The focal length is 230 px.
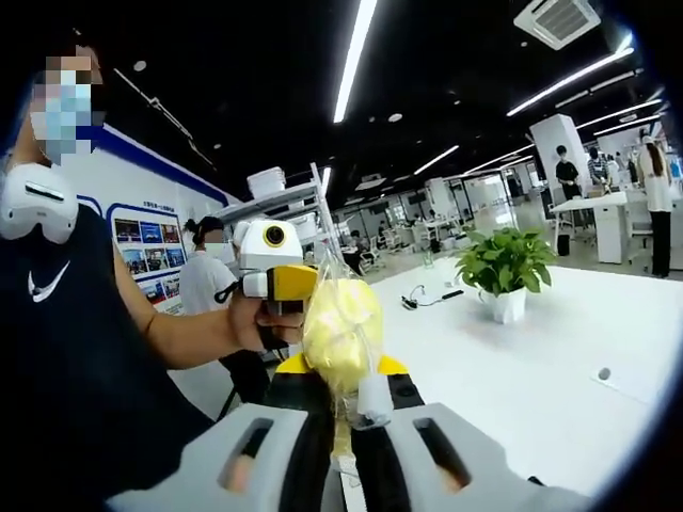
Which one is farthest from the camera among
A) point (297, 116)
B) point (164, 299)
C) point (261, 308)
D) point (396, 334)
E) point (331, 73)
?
point (297, 116)

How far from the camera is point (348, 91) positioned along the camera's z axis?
193.2cm

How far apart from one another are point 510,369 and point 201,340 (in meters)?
0.679

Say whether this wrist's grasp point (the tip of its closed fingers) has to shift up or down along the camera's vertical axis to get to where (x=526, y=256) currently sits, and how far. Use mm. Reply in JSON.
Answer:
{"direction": "up", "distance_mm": 41}

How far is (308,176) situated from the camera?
4400mm

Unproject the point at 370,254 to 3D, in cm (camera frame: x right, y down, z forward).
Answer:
(70.5, 6.5, 565.7)

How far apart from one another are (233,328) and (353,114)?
10.627 feet

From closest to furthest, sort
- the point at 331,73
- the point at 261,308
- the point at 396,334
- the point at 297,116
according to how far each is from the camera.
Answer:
the point at 261,308
the point at 396,334
the point at 331,73
the point at 297,116

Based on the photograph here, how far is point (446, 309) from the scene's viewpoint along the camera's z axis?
0.897m

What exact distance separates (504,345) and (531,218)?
5.583 meters

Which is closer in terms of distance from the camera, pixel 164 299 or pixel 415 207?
pixel 164 299

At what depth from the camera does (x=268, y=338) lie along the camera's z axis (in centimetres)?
25.0

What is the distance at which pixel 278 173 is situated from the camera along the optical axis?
2.401m

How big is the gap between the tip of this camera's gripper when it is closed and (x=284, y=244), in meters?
0.164

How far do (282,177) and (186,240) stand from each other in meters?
1.294

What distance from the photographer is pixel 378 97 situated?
2.422m

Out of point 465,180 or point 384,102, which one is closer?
point 384,102

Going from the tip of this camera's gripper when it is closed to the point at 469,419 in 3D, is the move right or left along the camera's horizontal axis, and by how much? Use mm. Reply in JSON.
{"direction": "right", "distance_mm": 259}

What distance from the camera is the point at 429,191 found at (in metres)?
5.577

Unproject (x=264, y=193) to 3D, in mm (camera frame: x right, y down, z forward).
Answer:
(-881, -652, 2356)

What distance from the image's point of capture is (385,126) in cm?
326.4

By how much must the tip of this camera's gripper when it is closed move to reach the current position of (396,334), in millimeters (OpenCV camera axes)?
(206, 281, 727)

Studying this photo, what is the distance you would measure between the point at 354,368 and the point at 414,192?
6233 millimetres

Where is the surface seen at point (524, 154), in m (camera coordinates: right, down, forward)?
(4.914, -2.647, 4.163)

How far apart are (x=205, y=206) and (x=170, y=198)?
2.650ft

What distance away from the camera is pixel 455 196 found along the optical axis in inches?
212.82

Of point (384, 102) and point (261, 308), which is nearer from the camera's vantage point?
point (261, 308)
